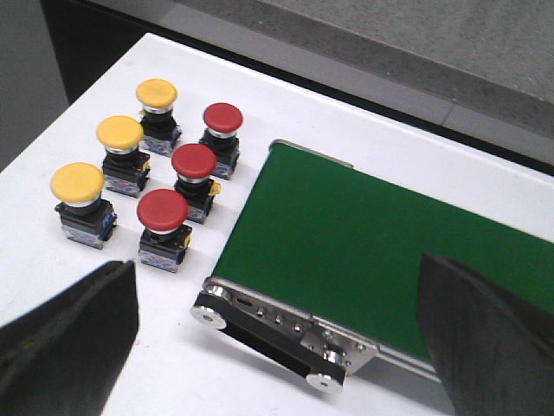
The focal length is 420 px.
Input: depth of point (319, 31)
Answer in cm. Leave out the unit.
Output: 50.2
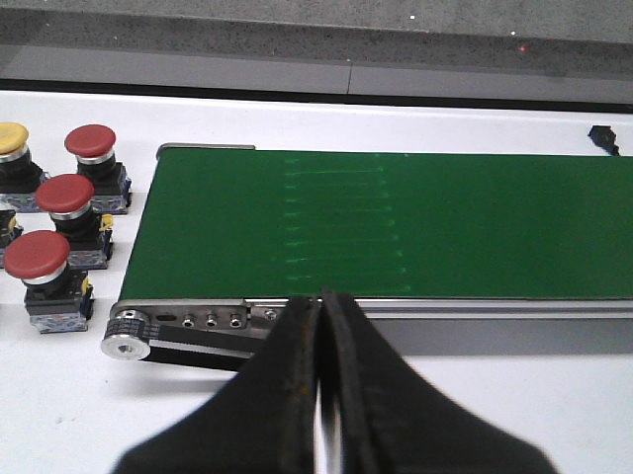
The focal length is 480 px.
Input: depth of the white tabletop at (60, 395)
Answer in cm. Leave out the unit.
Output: 32.1
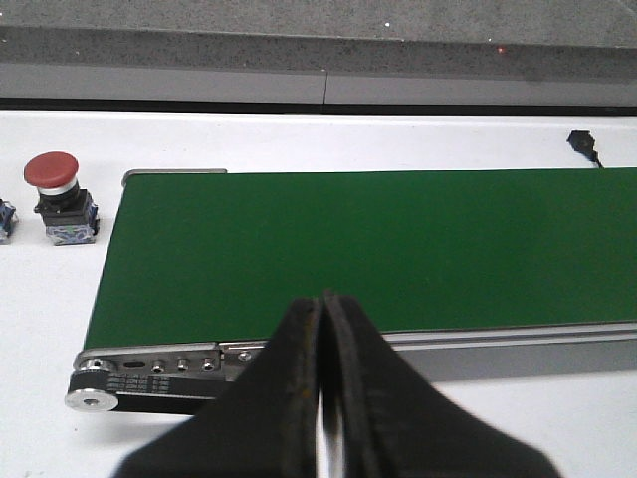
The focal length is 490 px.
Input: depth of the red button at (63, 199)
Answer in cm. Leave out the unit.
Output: 38.4
